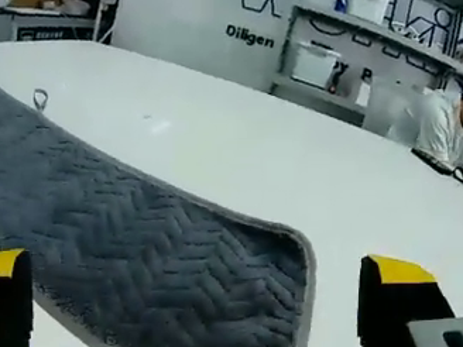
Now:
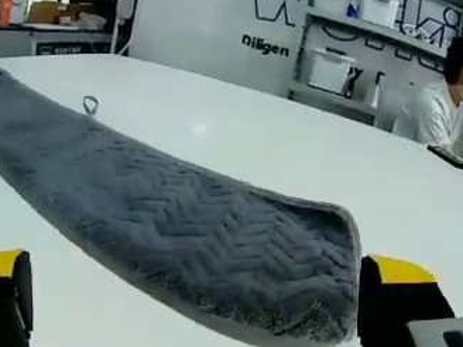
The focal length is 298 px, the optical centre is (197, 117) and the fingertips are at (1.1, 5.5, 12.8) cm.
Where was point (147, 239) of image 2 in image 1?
[64, 259]
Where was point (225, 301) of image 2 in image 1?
[130, 345]
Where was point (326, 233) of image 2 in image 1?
[278, 260]
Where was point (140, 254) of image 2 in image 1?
[52, 278]
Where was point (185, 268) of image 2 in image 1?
[97, 299]
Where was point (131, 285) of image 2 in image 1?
[46, 312]
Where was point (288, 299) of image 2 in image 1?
out of view
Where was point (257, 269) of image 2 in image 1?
[182, 305]
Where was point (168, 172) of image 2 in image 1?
[106, 179]
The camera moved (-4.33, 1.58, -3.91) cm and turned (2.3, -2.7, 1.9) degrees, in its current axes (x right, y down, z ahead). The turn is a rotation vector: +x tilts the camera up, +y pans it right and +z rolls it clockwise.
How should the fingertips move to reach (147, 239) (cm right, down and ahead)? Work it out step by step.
Same point in image 1: (64, 259)
Lens distortion: too large to triangulate
Depth by eye ~ 21.9 cm
Right of the camera ~ -3.9 cm
Down from the camera ~ 9.6 cm
From the fingertips = (right, down, depth) - fingertips = (-3.9, 9.6, 21.9) - (1.1, 5.5, 12.8) = (-5.0, 4.1, 9.1) cm
If I closed now, would that point be between the fingertips? no
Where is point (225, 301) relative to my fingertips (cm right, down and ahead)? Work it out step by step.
Same point in image 1: (130, 345)
Lens distortion: too large to triangulate
Depth by eye ~ 17.2 cm
Right of the camera ~ 1.8 cm
Down from the camera ~ 12.4 cm
From the fingertips = (right, down, depth) - fingertips = (1.8, 12.4, 17.2) - (1.1, 5.5, 12.8) = (0.7, 6.9, 4.4) cm
If I closed now, would that point be between the fingertips? no
